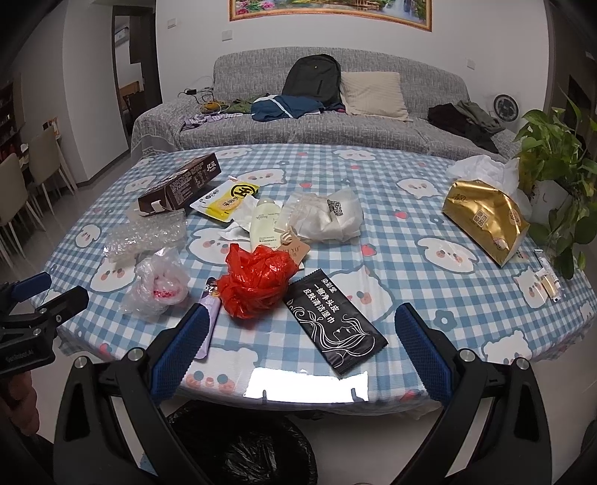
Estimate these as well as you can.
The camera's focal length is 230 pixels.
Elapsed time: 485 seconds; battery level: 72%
> Of pixel (325, 155) and pixel (147, 260), which has the smaller depth?
Pixel (147, 260).
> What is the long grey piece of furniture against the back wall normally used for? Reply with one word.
Sitting
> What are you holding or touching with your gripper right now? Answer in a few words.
Nothing, the grippers are empty.
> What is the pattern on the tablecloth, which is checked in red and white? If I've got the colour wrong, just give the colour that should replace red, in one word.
Blue
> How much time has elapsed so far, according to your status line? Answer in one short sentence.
485 seconds have elapsed.
